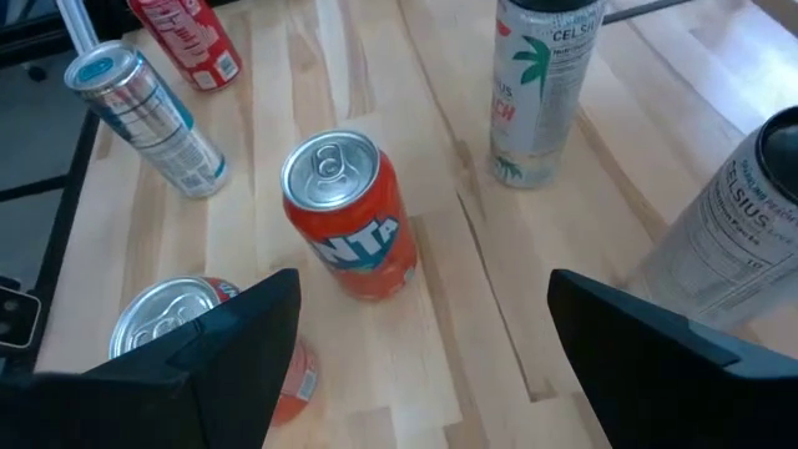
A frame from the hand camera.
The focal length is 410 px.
Along the tool axis, the red can seen at (342, 198) sits beyond the tool tip by 100 mm.
The red can seen at (342, 198) is positioned to the gripper's left.
